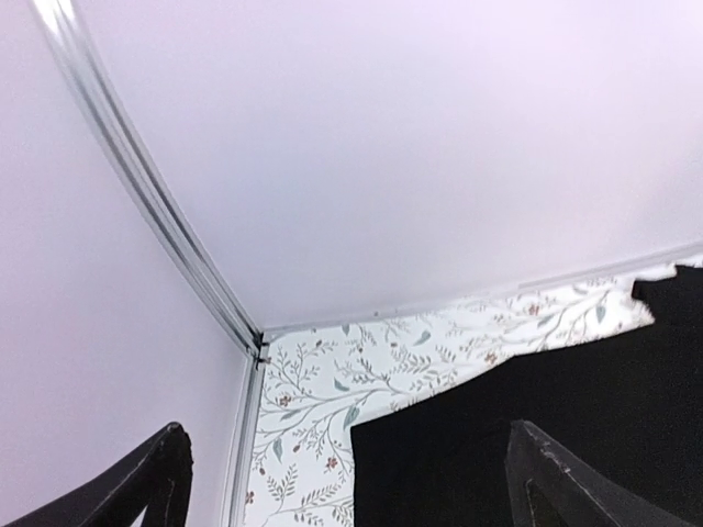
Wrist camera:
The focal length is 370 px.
Along the viewing direction, how far away is pixel [605, 494]?
Answer:
~5.2 centimeters
Along the viewing direction, how far away is pixel [114, 217]?
Answer:
~33.6 centimeters
Estimate how far from the lens pixel [236, 488] is.
Answer:
~37.4 centimeters
what depth is pixel [439, 462] at
Answer:
~34.0 centimeters
What's the distance to pixel [426, 402] from the camera position?
Answer:
~39.5 centimeters
Tell me the distance between pixel [73, 226] and pixel [236, 488].
Answer:
~33.8 centimeters
Looking at this photo, what's the depth of pixel [73, 226]?
Answer:
~27.8 centimeters
